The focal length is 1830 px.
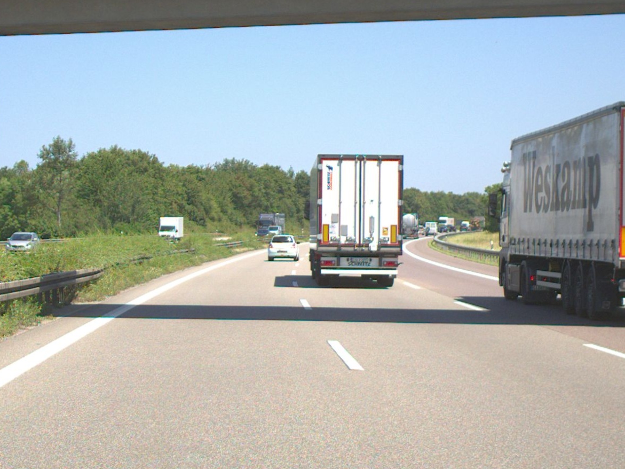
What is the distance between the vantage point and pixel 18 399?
1685 cm

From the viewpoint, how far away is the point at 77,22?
34953 mm

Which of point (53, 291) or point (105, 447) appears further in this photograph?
point (53, 291)

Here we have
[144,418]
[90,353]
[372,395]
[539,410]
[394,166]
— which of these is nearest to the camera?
[144,418]

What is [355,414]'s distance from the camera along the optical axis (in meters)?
15.7

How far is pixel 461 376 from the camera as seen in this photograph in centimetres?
2013

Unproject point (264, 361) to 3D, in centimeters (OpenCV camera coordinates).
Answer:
(-57, 152, 2210)

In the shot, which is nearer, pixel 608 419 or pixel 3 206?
pixel 608 419

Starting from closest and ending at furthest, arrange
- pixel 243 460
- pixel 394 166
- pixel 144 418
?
pixel 243 460, pixel 144 418, pixel 394 166

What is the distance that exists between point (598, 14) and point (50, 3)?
10574 mm

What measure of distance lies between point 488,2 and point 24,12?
8.81m

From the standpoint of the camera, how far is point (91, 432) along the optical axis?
14.0 m

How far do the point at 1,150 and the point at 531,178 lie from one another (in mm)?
15081

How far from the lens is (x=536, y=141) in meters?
44.7

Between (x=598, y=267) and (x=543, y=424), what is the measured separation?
2213cm

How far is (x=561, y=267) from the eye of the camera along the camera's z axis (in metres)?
42.5

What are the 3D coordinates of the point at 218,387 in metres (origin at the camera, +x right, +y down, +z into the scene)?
(-0.95, 1.53, 18.48)

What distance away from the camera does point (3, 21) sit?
34.9m

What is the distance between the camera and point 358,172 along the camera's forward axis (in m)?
54.4

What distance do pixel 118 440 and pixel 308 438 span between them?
1.43m

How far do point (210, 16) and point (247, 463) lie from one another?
23.0 metres

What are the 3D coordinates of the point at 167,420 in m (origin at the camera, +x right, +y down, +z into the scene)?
(-1.19, 1.52, 14.96)
